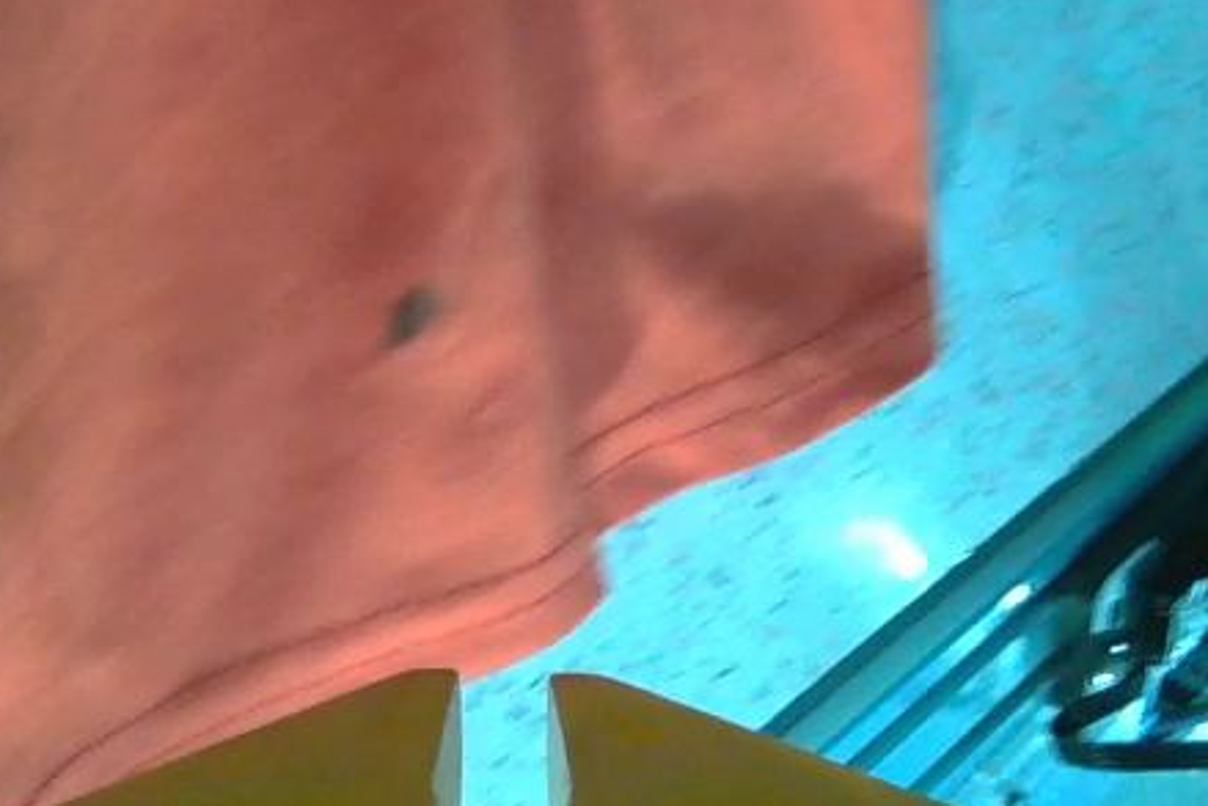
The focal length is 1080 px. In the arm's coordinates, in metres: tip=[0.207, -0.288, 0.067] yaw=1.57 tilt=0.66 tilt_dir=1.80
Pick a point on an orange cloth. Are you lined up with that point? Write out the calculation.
Orange cloth: at (240, 152)
Where the gripper would land, going straight down: (234, 487)
Offset right in the image ≈ 0.005 m
Offset up in the image ≈ 0.042 m
Image right, in the arm's axes = (cos(yaw), sin(yaw)) = (cos(1.57), sin(1.57)) = (0.001, 1.000)
Image up, in the arm's axes = (-sin(yaw), cos(yaw)) = (-1.000, 0.001)
Move = offset right * image right + offset up * image up = 0.005 * (0.001, 1.000) + 0.042 * (-1.000, 0.001) = (-0.042, 0.005) m
New position = tip + move = (0.207, -0.288) + (-0.042, 0.005) = (0.165, -0.283) m
Distance to move = sqrt((-0.042)^2 + 0.005^2) = 0.042 m
Lined up (within 0.02 m)? 0.042 >= 0.02, so no
